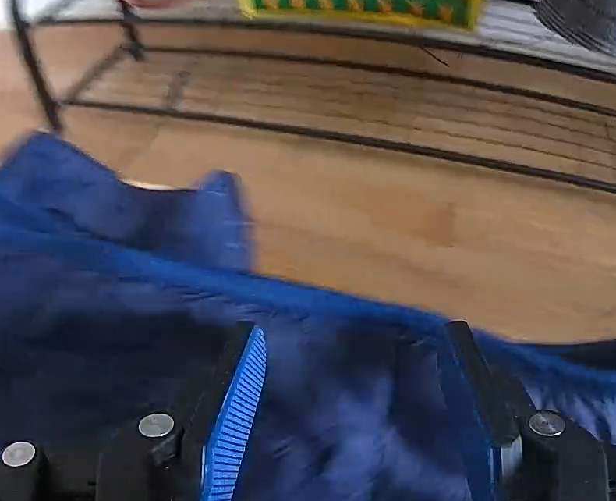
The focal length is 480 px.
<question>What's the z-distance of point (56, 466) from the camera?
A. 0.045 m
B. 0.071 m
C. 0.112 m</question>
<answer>B</answer>
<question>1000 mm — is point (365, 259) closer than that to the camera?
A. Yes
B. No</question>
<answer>A</answer>
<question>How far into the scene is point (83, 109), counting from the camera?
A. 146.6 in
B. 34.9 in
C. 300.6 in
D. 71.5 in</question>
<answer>B</answer>
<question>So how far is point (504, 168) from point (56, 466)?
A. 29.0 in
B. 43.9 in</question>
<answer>A</answer>
